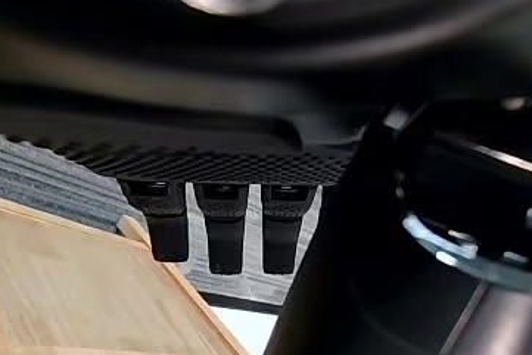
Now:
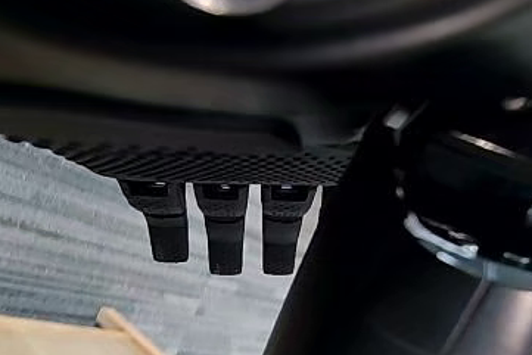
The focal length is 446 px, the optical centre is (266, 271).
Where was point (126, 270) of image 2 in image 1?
hidden
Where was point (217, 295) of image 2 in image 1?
hidden
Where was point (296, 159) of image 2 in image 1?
on the gripper
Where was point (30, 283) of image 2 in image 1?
[57, 178]
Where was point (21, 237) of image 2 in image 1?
hidden
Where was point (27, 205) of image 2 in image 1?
hidden
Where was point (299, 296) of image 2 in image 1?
on the gripper
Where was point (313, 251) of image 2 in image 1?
on the gripper
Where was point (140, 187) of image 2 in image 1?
on the gripper
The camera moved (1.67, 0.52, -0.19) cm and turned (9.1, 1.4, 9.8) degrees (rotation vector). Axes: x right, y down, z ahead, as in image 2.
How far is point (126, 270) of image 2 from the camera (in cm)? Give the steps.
Match in image 1: hidden, so can't triangulate
Depth by eye ≈ 82.3 cm
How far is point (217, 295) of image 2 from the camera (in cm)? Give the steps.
Match in image 1: hidden, so can't triangulate
Depth by eye ≈ 102.1 cm
